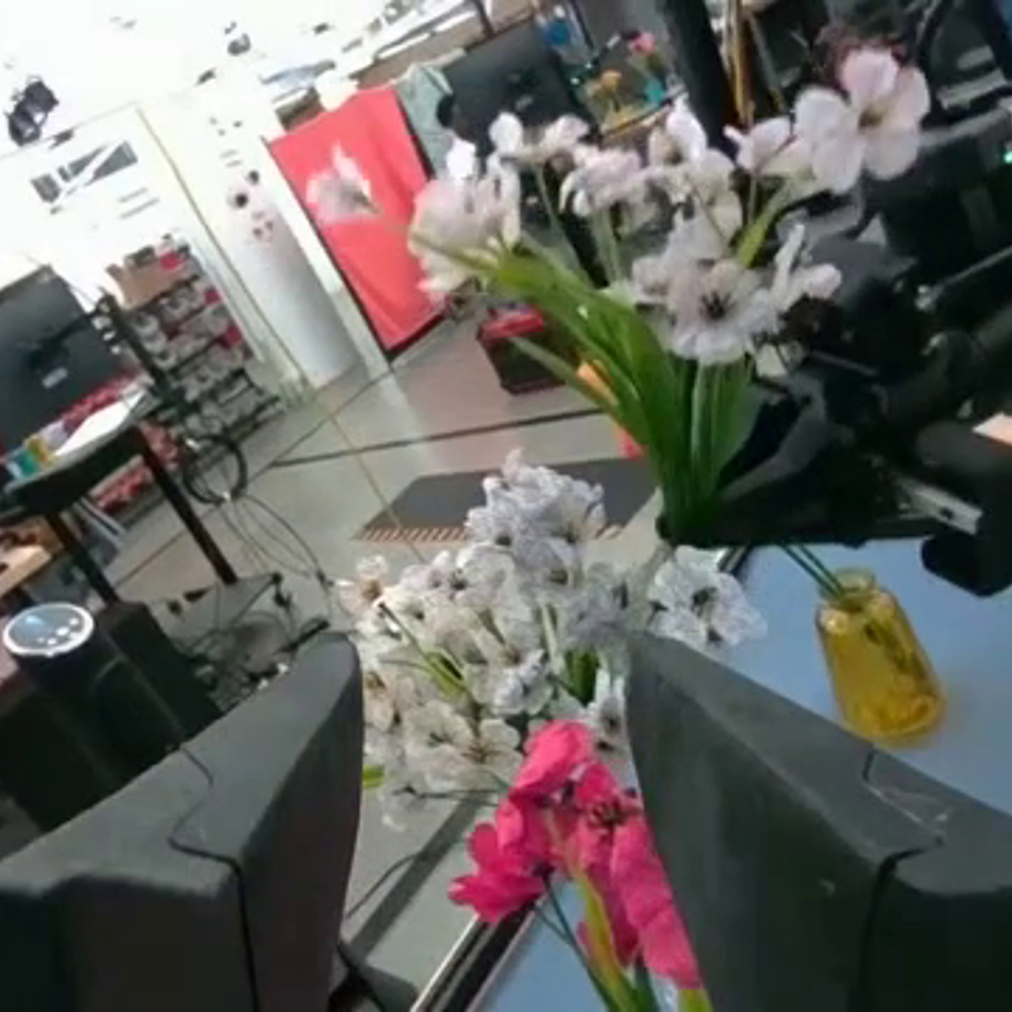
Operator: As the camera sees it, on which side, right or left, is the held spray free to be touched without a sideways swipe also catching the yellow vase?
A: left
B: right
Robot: A: left
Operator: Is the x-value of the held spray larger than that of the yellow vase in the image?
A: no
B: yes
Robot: A: no
